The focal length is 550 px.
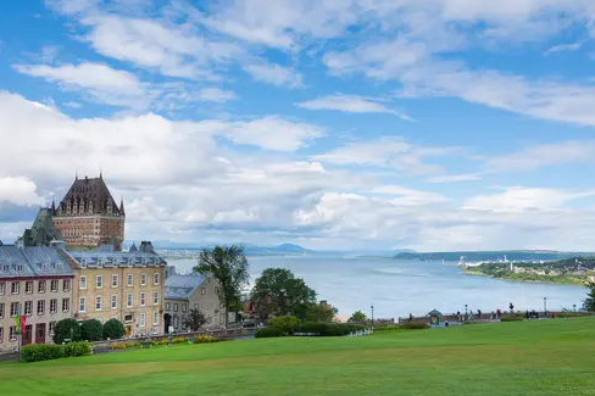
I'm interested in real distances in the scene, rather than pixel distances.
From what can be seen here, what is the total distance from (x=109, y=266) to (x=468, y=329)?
148ft

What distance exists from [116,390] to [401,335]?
1096 inches

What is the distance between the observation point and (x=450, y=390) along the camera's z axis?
1706 cm

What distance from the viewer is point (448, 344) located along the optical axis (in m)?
34.3

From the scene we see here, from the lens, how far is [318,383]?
65.8 ft

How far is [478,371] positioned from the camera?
2056 centimetres

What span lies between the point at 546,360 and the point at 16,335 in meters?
54.3

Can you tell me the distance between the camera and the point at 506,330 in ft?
136

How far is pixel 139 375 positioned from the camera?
2493 centimetres

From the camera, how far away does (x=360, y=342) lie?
38.6 m

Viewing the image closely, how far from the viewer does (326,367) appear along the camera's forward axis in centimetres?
2434

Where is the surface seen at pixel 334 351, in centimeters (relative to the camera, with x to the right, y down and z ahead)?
(222, 926, 3288)

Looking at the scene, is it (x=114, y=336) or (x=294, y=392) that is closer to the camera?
(x=294, y=392)

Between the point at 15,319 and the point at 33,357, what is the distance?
20.7 meters

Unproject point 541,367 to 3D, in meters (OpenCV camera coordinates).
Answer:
(9.09, 6.33, 20.72)

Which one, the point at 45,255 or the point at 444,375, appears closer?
the point at 444,375

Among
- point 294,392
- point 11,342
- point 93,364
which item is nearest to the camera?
point 294,392

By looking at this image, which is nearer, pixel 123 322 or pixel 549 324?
pixel 549 324

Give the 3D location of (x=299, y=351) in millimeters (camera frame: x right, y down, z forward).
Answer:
(99, 9764, 34558)

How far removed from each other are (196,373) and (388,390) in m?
10.5

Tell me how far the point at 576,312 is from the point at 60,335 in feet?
201

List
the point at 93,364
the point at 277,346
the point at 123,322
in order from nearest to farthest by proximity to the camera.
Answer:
the point at 93,364 → the point at 277,346 → the point at 123,322

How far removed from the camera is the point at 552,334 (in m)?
36.7
